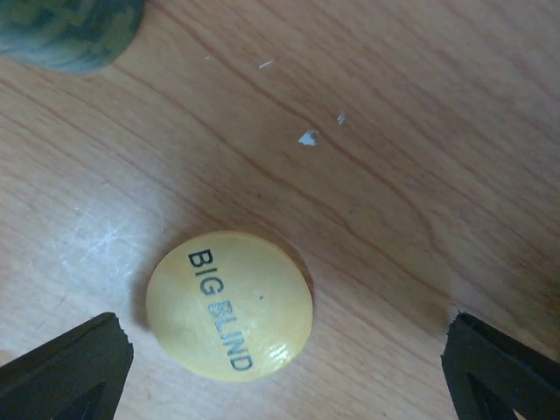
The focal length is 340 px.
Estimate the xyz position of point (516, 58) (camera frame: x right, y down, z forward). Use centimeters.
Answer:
(5.5, -3.5, 7.9)

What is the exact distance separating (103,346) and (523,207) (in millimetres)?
111

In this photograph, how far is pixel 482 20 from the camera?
0.077 metres

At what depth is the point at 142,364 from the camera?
107 millimetres

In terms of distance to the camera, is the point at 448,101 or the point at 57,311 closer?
the point at 448,101

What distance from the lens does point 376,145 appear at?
86 millimetres

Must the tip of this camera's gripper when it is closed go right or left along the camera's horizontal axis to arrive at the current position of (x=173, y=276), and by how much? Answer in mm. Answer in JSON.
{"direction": "left", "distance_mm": 30}

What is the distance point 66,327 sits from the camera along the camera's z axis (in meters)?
0.104

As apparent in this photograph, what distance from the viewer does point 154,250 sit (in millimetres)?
96

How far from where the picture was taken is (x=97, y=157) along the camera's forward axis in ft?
0.292

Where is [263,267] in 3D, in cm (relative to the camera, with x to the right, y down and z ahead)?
(-0.5, 1.6, 9.4)

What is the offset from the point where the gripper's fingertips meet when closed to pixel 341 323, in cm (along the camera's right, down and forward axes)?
(1.7, 0.0, 0.5)

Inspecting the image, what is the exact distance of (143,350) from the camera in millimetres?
106

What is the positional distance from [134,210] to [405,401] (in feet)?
0.330

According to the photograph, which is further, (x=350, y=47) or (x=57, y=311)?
(x=57, y=311)

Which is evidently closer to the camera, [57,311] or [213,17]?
[213,17]

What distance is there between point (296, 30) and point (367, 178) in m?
0.039

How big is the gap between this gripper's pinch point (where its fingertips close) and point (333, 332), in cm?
1.6

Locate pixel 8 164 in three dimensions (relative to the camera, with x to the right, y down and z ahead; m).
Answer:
(-0.073, -0.012, 0.091)

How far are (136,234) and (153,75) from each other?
4.2 centimetres

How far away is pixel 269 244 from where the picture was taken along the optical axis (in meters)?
0.093

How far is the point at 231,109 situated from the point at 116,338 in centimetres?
6.5

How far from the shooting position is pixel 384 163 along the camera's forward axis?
87mm

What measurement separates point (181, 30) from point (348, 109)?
1.73 inches

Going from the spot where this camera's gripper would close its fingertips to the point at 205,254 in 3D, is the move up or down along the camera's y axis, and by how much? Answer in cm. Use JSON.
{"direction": "up", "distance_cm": 2.2}
